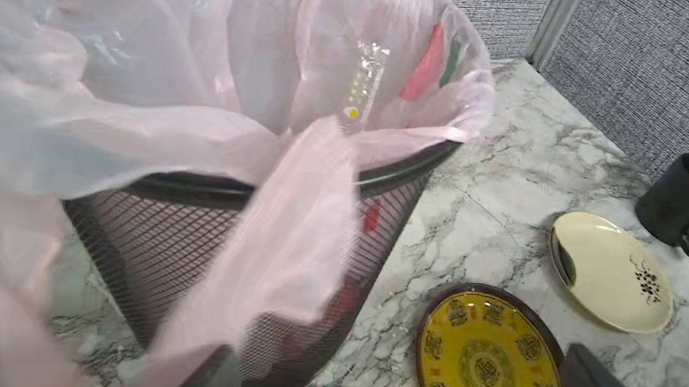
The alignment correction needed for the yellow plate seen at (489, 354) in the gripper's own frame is 9.0 centimetres to the right and 25.2 centimetres down.
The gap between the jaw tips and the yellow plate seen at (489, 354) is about 32.6 centimetres.
